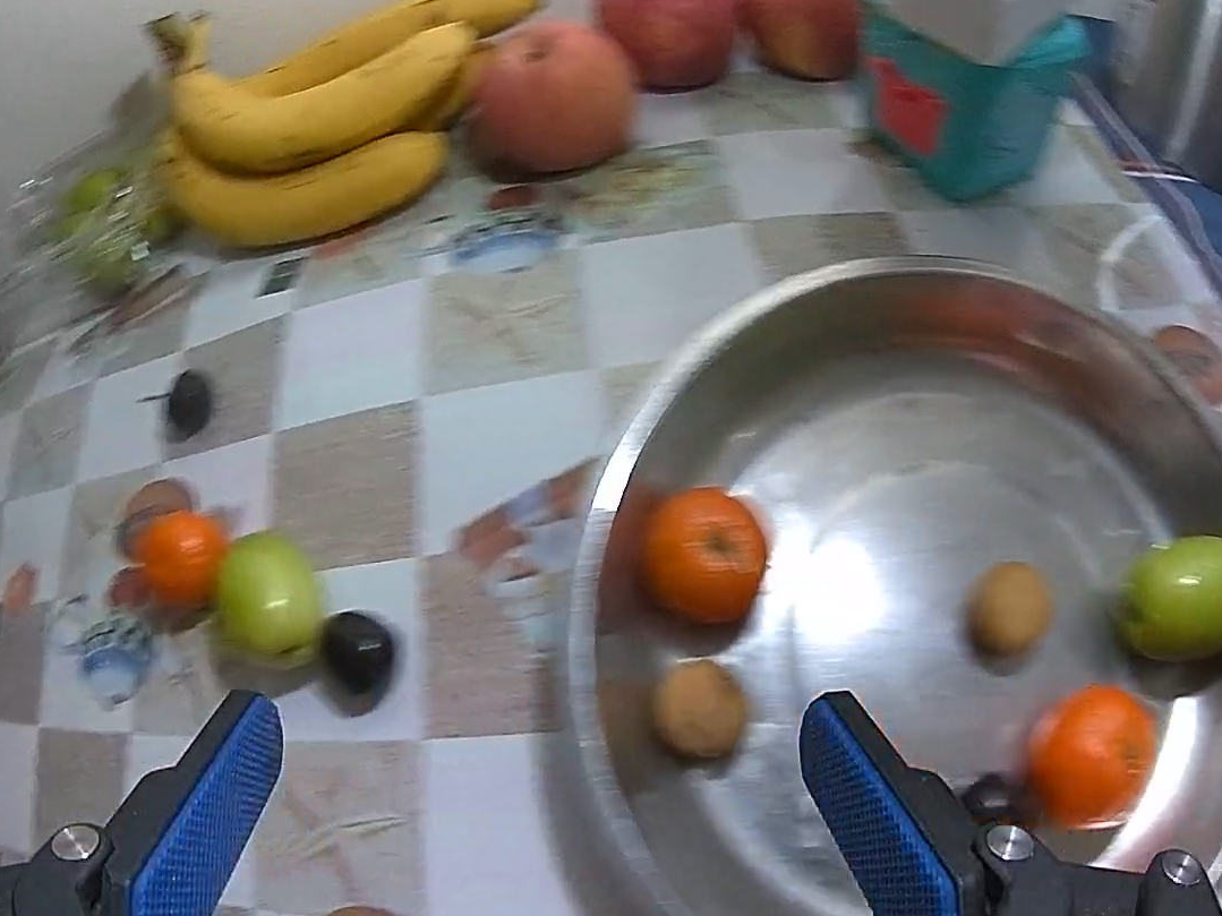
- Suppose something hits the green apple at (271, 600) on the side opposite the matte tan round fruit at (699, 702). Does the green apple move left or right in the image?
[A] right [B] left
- [A]
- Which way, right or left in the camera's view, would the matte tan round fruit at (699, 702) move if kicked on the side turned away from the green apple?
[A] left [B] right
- [A]
